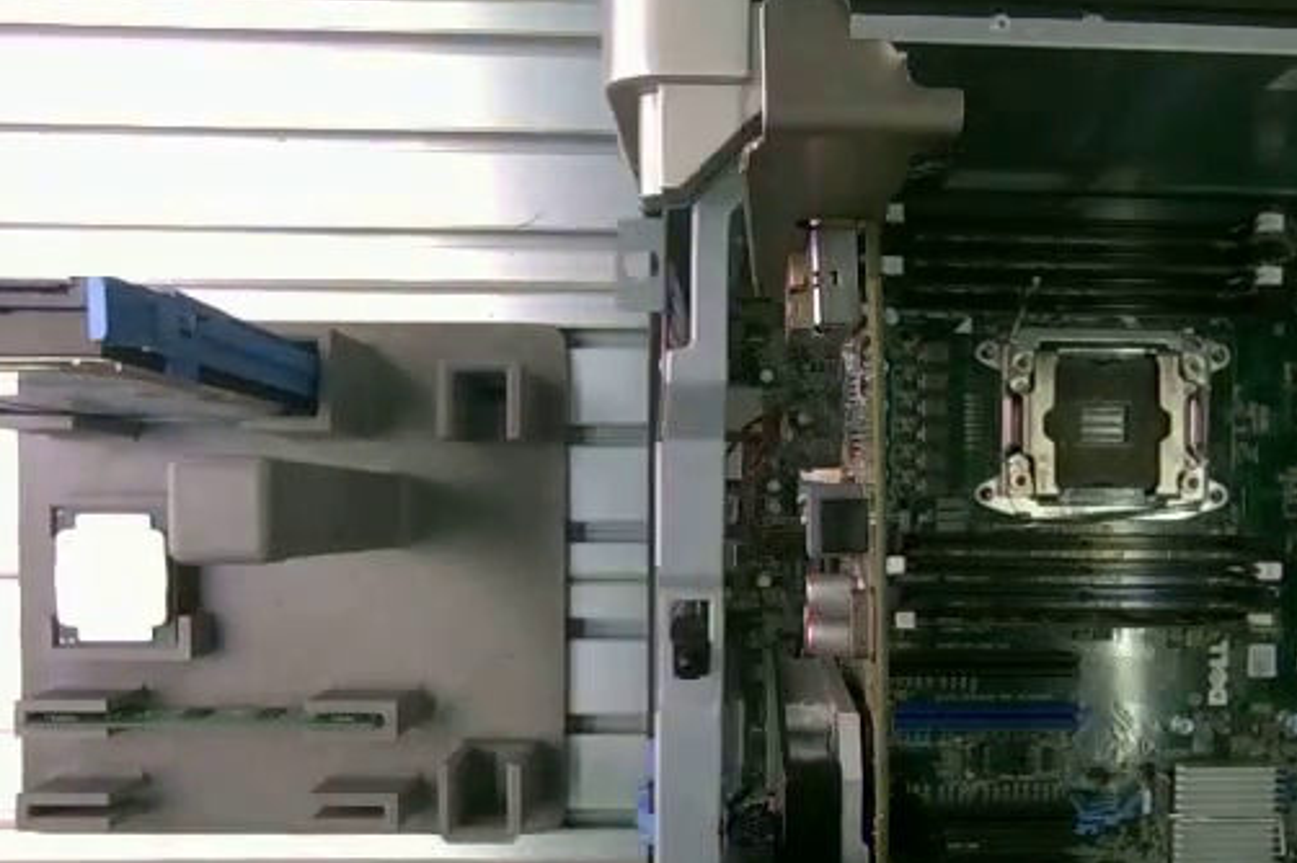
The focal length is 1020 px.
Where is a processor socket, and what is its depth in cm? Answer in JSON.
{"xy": [1101, 406], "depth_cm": 40.3}
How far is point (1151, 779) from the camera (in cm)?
41.0
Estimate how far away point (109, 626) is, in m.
0.39
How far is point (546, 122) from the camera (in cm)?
41.3
